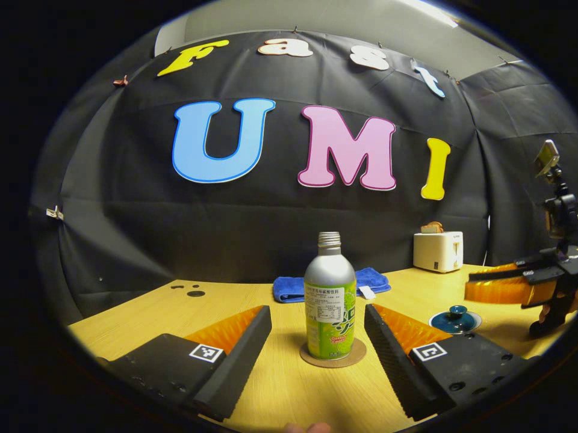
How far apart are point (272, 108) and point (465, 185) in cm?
98.3

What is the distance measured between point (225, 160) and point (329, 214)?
0.313m

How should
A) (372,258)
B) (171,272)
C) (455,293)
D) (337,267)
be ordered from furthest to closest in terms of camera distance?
1. (372,258)
2. (171,272)
3. (455,293)
4. (337,267)

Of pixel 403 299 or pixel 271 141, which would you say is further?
pixel 271 141

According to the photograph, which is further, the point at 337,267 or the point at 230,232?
the point at 230,232

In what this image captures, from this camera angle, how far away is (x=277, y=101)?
44.4 centimetres

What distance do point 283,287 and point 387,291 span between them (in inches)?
9.87

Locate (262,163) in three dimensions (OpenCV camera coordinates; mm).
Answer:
(-69, -146, 459)

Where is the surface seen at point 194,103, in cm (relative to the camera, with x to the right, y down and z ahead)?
(-27.3, -34.1, 39.4)

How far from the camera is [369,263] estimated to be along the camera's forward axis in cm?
57.6

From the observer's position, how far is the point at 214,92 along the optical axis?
402 mm

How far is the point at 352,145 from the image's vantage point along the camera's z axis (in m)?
0.506

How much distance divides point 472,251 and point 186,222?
4.368 feet

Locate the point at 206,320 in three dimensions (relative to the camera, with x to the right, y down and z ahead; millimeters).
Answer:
(-146, 192, 259)

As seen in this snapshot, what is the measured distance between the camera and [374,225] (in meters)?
0.562

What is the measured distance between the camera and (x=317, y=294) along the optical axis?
16.3cm

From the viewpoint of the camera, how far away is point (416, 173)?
0.584 metres

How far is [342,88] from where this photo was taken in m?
0.480

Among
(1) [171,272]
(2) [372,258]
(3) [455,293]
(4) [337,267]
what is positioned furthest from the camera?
(2) [372,258]

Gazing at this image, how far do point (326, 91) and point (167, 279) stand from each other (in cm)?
76.8

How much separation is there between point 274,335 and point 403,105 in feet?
2.901

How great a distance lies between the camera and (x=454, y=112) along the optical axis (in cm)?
61.2
